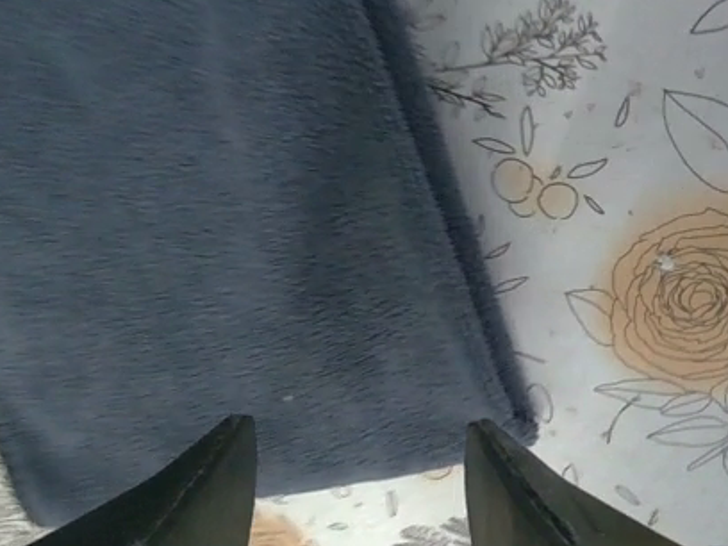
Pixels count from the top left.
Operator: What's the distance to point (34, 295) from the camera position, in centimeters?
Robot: Approx. 21.3 cm.
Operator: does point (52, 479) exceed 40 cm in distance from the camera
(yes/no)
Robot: No.
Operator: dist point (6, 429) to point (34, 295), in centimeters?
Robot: Approx. 5.1 cm.
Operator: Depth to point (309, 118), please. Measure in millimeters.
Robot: Approx. 172 mm.
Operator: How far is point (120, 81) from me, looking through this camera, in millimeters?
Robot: Approx. 182 mm.
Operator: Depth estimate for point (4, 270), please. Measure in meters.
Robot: Approx. 0.213 m.
